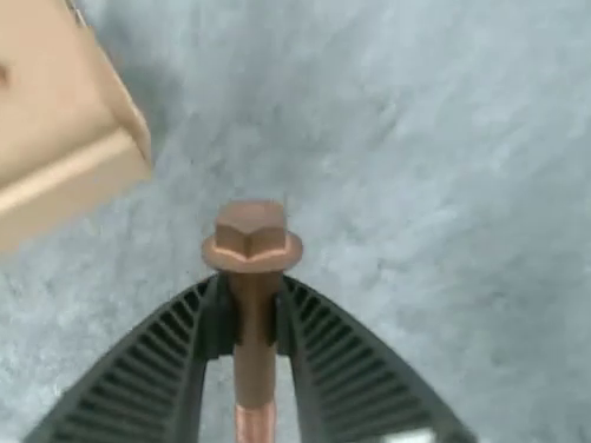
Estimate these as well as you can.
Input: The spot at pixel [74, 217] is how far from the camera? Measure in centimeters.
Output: Approximately 26.8 centimeters.
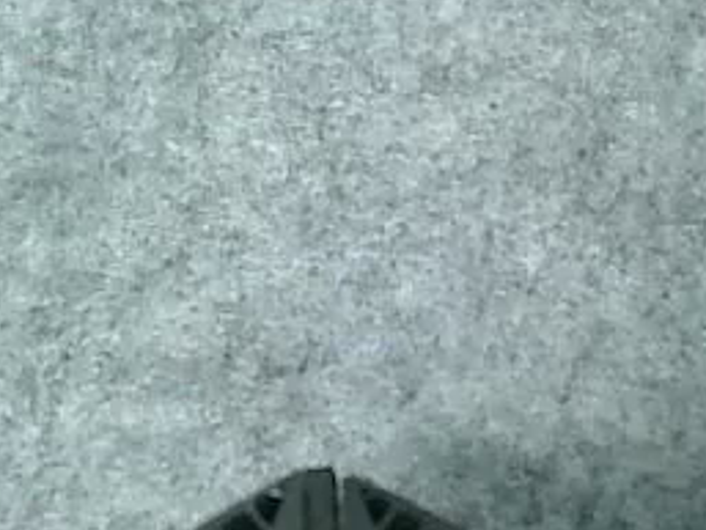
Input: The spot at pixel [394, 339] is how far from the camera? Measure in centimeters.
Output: Approximately 17.0 centimeters.
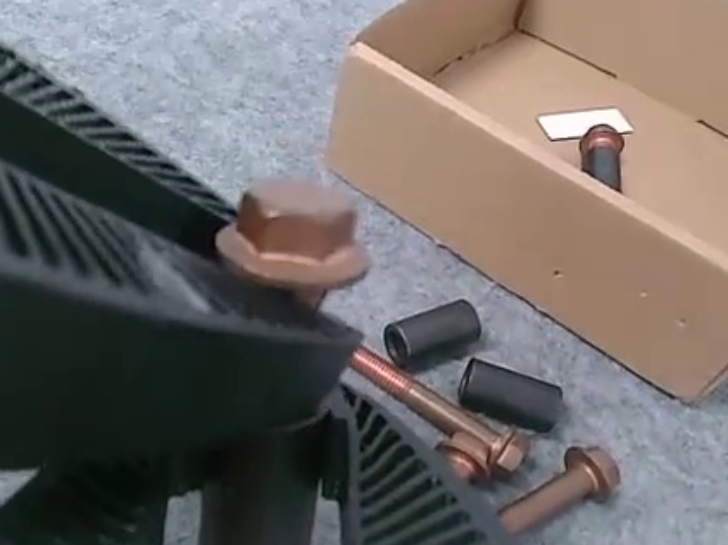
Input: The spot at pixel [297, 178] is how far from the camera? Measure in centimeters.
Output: Approximately 35.9 centimeters.
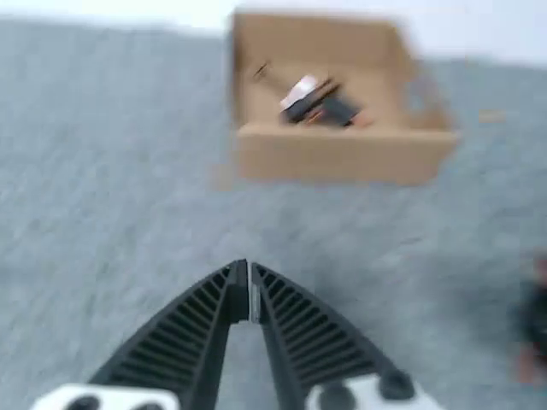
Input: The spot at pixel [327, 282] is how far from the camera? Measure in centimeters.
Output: Approximately 30.7 centimeters.
